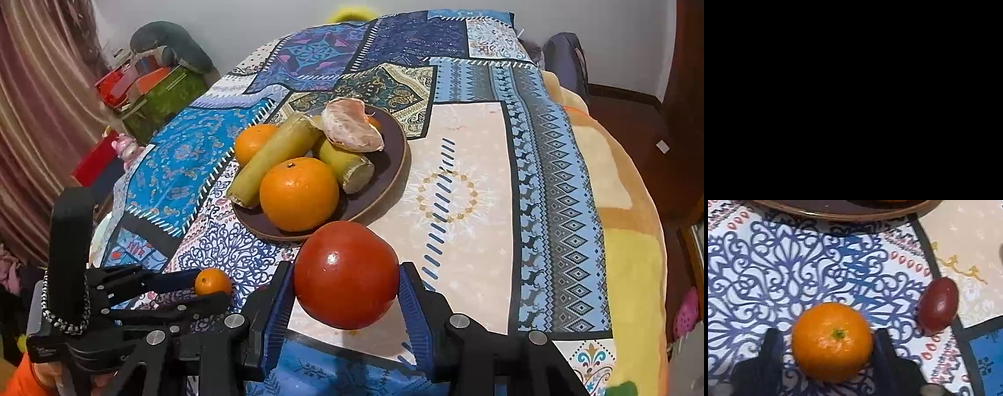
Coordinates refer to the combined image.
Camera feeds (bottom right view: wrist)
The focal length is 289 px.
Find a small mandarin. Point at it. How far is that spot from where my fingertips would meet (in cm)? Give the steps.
Where the fingertips would meet: pixel (829, 338), depth ≈ 13.1 cm
Small mandarin: pixel (832, 348), depth ≈ 10.4 cm
Forward = object depth - fingertip depth = 10.4 - 13.1 = -2.7 cm
Right of the fingertips ≈ 0.1 cm
Down from the fingertips ≈ -0.3 cm
Distance = sqrt(forward^2 + right^2 + down^2) = sqrt((-2.7)^2 + 0.1^2 + (-0.3)^2) = 2.7 cm
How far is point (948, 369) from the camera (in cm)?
12.6
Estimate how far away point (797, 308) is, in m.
0.134
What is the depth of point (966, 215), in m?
0.180
